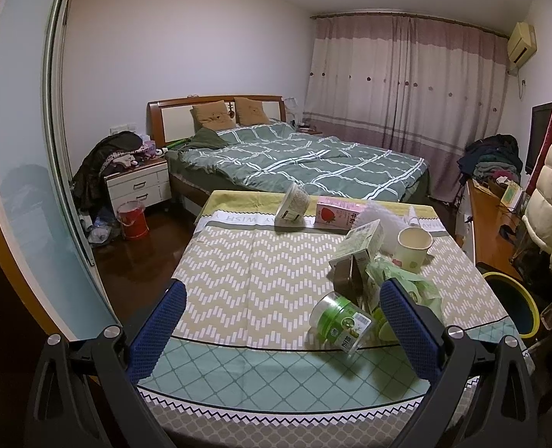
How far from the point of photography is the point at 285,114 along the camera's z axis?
124.29 inches

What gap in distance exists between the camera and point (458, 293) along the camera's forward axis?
326mm

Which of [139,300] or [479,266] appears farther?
[139,300]

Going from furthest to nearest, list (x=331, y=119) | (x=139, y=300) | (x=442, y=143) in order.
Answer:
(x=331, y=119), (x=442, y=143), (x=139, y=300)

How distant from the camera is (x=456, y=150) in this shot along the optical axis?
2230 millimetres

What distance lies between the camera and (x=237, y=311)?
313 mm

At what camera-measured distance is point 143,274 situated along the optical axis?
136.0 cm

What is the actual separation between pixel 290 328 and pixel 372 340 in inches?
4.41

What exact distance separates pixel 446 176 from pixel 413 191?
161.2 centimetres

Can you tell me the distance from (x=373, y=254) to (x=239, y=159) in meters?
1.410

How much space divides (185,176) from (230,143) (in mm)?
599

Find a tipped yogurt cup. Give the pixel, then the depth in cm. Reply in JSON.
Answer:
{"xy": [291, 204], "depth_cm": 49.3}

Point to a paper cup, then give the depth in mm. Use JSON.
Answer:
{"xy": [412, 248], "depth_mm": 313}

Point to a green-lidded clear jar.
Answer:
(339, 323)

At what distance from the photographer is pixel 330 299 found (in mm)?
273

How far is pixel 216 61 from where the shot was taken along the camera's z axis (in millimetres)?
2170

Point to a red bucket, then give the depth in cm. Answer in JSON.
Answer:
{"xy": [131, 219], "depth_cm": 158.8}

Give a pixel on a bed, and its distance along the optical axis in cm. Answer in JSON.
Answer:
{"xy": [301, 159], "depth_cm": 159.9}

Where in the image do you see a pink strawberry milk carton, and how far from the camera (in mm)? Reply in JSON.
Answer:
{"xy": [337, 213], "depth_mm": 506}

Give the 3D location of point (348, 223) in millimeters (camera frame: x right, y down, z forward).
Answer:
(160, -2, 508)

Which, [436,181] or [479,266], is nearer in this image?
[479,266]

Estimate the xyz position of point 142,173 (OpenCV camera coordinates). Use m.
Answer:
(-1.114, -0.411, 1.721)

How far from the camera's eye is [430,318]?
0.235 feet
